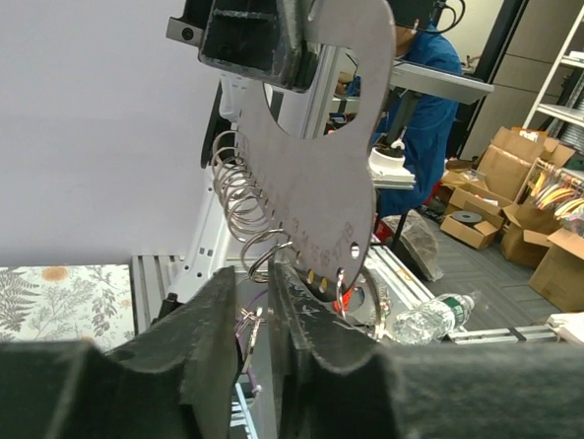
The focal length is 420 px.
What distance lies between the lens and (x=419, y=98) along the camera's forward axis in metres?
1.355

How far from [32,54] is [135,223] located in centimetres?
31.3

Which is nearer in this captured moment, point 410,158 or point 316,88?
point 316,88

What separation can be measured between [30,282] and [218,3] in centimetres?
63.7

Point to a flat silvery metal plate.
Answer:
(320,145)

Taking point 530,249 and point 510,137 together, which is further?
point 510,137

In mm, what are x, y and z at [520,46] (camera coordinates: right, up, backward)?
(2139, 1621, -4134)

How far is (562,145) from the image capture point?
145.85 inches

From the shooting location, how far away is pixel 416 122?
1459 mm

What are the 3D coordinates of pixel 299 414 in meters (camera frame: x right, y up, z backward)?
(0.001, -0.034, -0.073)

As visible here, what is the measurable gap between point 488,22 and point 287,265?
482.2 centimetres

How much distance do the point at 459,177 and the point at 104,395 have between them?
405.3cm

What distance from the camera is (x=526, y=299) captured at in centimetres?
270.1

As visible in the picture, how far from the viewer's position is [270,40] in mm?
160

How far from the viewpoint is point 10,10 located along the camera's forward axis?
0.525m

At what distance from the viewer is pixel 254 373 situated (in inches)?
23.79

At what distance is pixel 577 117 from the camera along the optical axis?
374.3 centimetres

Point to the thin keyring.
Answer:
[379, 308]

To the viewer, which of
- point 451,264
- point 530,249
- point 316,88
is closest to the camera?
point 316,88
